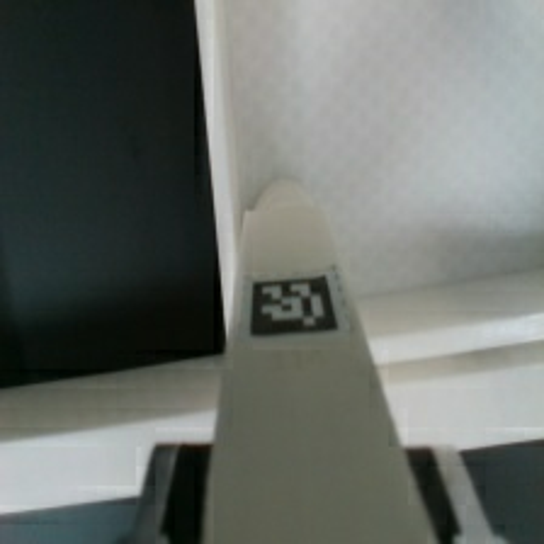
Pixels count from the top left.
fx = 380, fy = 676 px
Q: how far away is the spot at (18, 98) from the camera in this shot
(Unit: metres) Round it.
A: 0.17
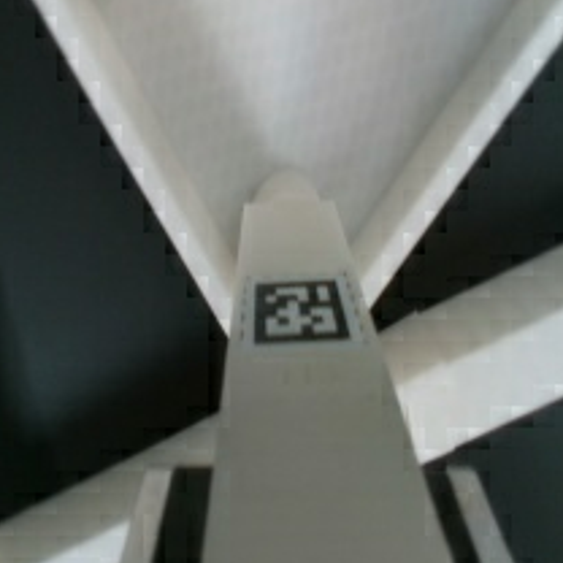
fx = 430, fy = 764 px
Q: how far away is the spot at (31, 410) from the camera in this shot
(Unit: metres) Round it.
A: 0.19
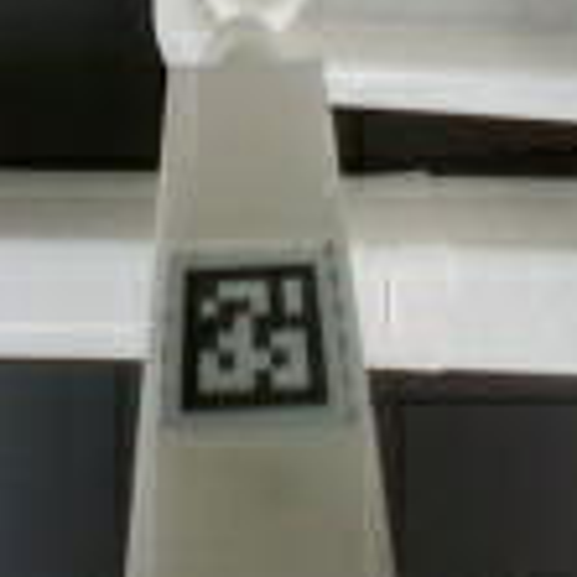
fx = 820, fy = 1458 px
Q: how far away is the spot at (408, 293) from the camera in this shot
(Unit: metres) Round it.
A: 0.22
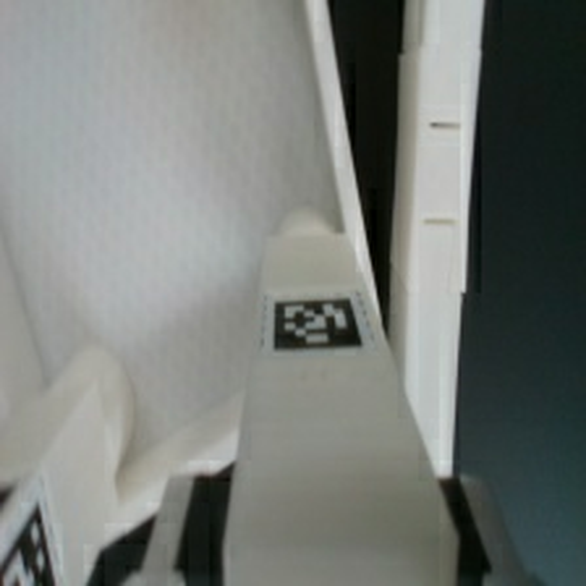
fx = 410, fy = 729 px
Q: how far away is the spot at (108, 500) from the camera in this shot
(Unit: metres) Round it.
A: 0.18
